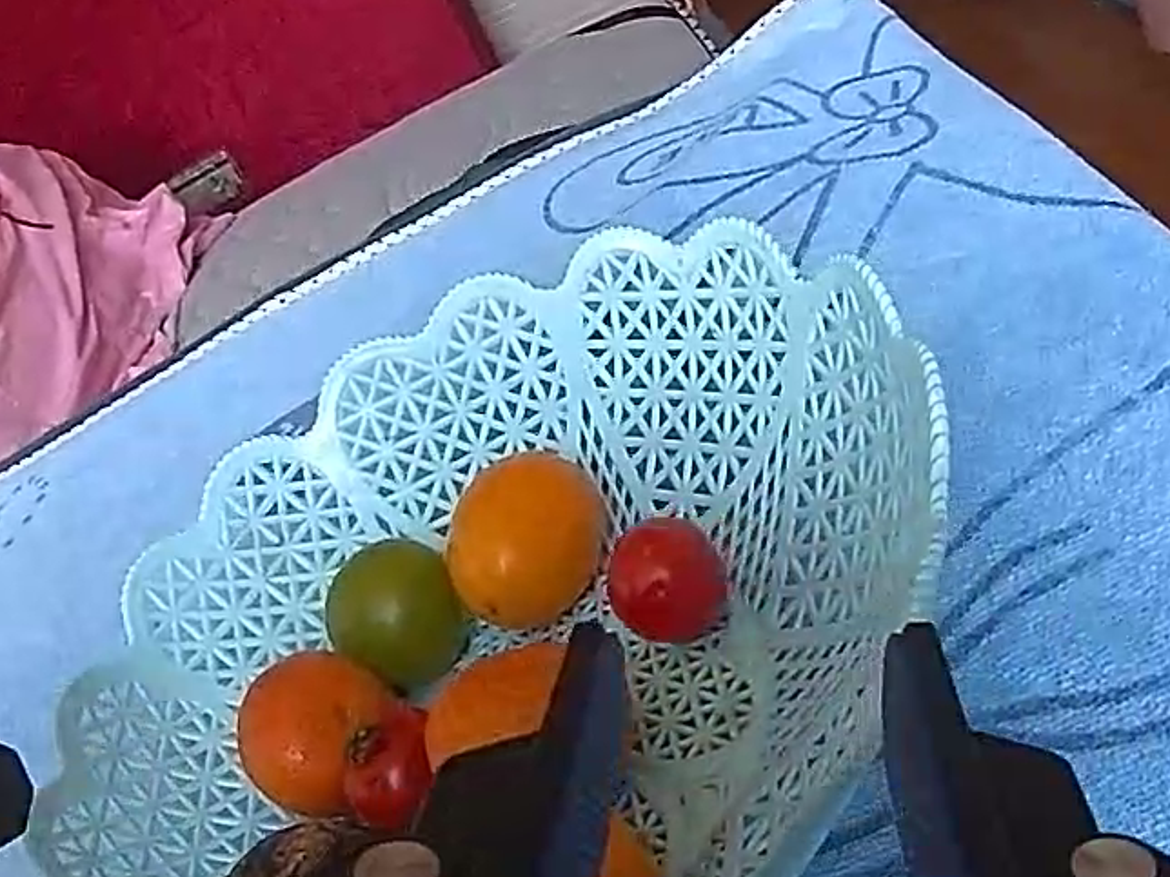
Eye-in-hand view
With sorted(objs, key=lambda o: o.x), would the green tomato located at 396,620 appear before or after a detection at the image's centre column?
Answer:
Before
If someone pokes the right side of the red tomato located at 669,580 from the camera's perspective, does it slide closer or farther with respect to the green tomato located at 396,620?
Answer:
Closer
